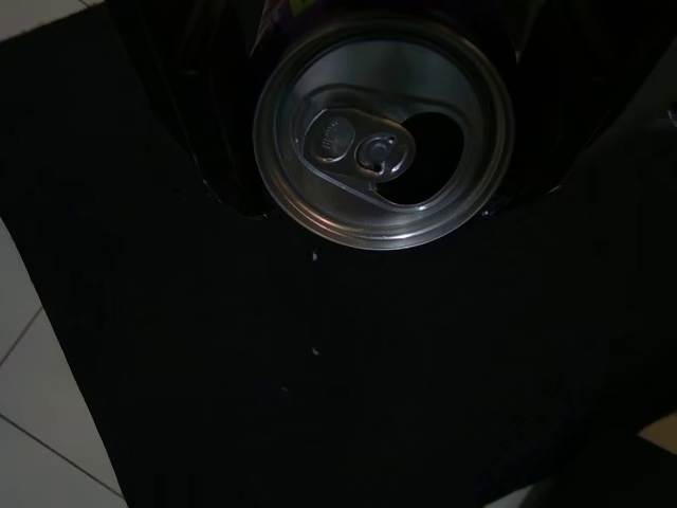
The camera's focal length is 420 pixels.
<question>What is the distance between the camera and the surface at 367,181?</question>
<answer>About 9 cm</answer>
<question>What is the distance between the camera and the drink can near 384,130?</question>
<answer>About 8 cm</answer>
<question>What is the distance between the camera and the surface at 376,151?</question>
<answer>About 8 cm</answer>
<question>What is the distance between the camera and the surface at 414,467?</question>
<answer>About 61 cm</answer>
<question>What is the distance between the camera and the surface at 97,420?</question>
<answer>About 63 cm</answer>
